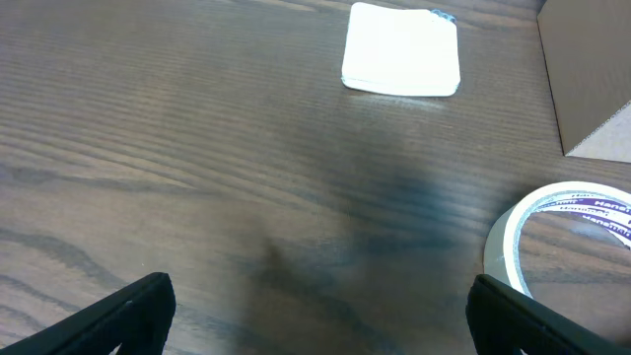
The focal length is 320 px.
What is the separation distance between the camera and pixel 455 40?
222 millimetres

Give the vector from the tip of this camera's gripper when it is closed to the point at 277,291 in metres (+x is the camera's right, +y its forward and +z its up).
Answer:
(-0.021, 0.074, -0.026)

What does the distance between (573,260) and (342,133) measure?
0.147 meters

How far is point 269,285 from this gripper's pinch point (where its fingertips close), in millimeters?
83

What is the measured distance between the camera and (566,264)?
0.168 meters

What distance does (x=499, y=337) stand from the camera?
0.080 m

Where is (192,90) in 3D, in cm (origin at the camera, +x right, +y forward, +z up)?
(-9.4, 23.8, 6.6)

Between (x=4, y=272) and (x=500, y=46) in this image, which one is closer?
(x=4, y=272)

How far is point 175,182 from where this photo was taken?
203 millimetres

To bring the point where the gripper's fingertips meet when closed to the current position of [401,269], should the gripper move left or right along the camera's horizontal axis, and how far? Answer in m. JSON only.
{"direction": "right", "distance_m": 0.046}

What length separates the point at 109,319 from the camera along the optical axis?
6.8 cm

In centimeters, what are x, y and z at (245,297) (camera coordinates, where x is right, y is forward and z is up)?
(-3.9, 16.9, -6.3)

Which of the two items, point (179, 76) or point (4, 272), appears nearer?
point (4, 272)

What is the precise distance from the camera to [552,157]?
0.649ft

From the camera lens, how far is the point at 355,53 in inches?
8.77

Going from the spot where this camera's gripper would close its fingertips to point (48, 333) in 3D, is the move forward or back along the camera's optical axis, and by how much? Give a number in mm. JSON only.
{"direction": "back", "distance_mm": 36}

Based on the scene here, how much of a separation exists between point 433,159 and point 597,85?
0.308ft

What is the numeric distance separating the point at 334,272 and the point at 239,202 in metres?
0.071

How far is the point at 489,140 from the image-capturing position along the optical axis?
20.6 centimetres

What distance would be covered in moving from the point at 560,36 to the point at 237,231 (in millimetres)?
249

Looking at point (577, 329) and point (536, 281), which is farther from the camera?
point (536, 281)

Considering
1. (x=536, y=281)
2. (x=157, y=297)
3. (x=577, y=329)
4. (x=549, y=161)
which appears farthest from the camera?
(x=549, y=161)

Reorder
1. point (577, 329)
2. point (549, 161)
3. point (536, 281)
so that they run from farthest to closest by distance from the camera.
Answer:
point (549, 161) > point (536, 281) > point (577, 329)

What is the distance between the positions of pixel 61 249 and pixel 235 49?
0.595ft

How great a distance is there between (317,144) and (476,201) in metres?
0.102

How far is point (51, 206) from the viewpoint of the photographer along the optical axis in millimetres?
199

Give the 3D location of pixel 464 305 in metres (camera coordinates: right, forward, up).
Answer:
(0.075, 0.162, -0.065)
